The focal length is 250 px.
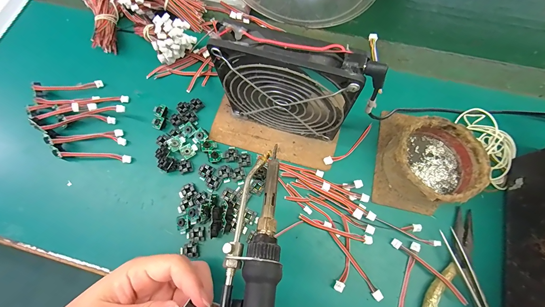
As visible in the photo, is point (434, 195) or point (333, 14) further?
point (333, 14)

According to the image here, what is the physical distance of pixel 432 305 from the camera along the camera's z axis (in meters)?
0.224

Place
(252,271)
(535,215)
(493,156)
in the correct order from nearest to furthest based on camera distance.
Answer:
1. (252,271)
2. (535,215)
3. (493,156)

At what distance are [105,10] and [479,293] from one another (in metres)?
0.522

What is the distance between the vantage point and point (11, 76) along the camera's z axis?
357 millimetres

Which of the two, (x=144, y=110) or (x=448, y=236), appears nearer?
(x=448, y=236)

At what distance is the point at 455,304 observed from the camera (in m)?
0.233

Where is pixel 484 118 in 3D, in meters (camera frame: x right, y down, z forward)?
(0.247, -0.040, 0.287)

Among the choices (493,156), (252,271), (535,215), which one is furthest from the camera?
(493,156)

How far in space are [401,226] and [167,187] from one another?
0.250 meters

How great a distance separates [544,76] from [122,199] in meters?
0.524

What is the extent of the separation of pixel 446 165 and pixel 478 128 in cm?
6.6

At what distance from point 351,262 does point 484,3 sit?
15.50 inches

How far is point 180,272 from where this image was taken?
0.555 ft

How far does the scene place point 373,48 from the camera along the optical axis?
1.043 feet

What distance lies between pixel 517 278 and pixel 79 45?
631mm

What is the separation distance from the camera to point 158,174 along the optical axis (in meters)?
0.275

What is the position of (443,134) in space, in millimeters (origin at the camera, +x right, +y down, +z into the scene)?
(185, -21, 267)

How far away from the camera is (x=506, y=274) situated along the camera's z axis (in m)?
0.232

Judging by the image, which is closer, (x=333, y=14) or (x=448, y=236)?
(x=448, y=236)

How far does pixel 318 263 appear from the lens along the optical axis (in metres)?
0.248

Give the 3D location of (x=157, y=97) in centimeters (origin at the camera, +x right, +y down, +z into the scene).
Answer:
(-14.5, -7.0, 31.1)

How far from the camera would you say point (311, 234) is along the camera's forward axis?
254 mm
